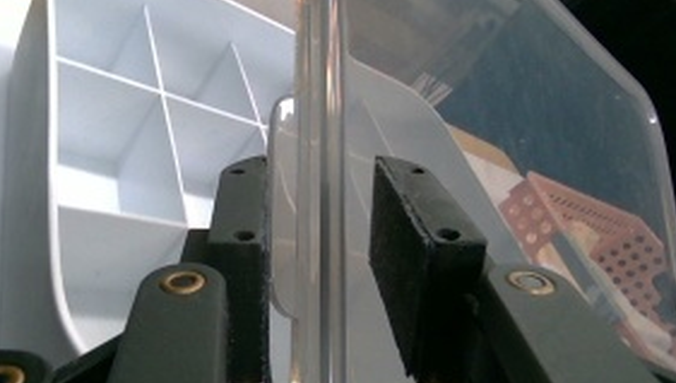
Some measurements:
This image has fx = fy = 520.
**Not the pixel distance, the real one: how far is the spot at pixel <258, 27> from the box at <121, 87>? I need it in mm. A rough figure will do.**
124 millimeters.

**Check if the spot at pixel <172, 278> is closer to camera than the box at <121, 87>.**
Yes.

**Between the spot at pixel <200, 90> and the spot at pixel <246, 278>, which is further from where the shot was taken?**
The spot at pixel <200, 90>.

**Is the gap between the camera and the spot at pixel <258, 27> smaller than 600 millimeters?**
Yes.

